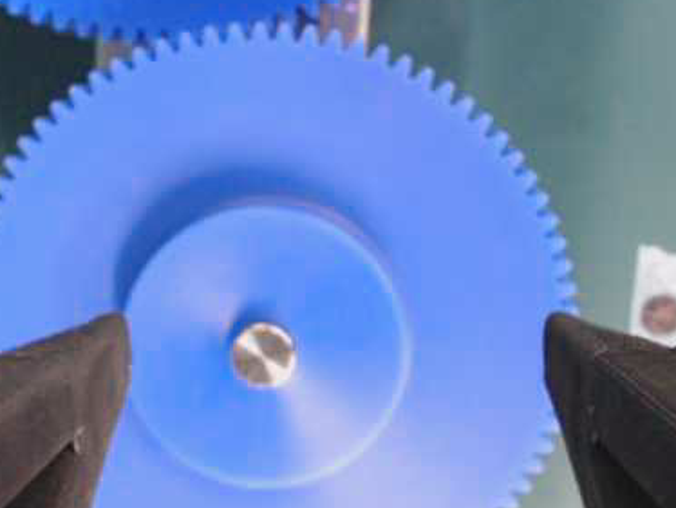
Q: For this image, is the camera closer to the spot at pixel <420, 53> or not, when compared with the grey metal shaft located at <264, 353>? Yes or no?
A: No
